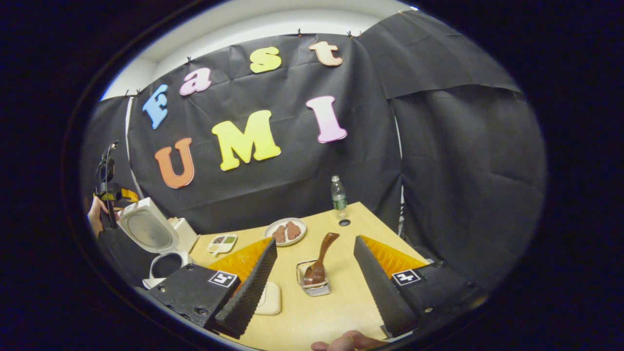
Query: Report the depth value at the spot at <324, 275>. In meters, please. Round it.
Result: 0.32
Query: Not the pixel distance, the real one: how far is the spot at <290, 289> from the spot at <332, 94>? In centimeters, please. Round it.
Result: 106
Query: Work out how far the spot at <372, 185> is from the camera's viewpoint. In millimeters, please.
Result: 938
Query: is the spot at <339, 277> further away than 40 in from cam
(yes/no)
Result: No.
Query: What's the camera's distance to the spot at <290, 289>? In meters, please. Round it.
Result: 0.35
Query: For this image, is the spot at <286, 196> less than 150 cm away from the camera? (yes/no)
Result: Yes.
